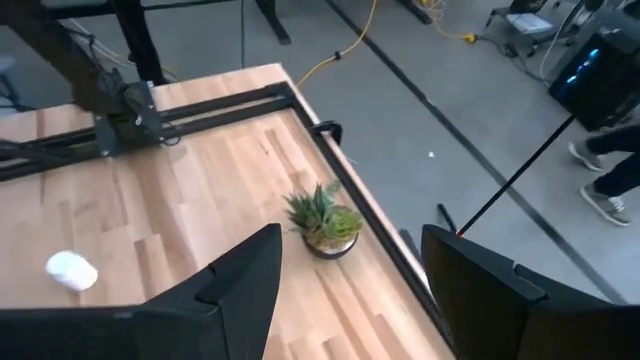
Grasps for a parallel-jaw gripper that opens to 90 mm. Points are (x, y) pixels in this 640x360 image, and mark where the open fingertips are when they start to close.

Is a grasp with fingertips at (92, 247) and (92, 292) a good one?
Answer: No

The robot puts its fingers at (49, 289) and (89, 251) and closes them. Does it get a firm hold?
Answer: Yes

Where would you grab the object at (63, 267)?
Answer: [[53, 288], [90, 254]]

